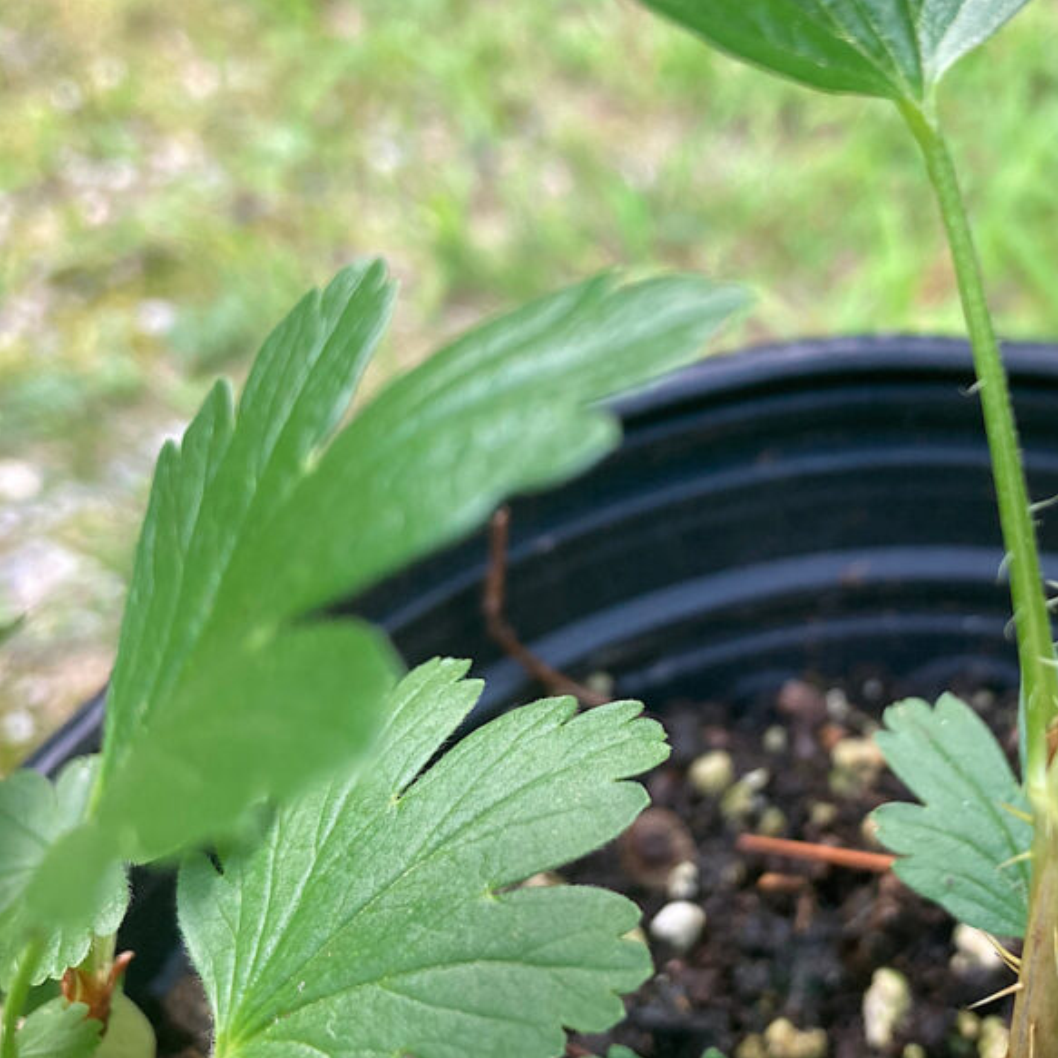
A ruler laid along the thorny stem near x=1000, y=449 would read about 2.2 in.
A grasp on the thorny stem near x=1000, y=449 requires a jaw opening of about 0.1 in.
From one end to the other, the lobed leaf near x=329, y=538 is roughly 2.4 in.
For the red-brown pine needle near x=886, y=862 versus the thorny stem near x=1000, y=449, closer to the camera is the thorny stem.
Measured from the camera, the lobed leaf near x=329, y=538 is 5.0 in away.
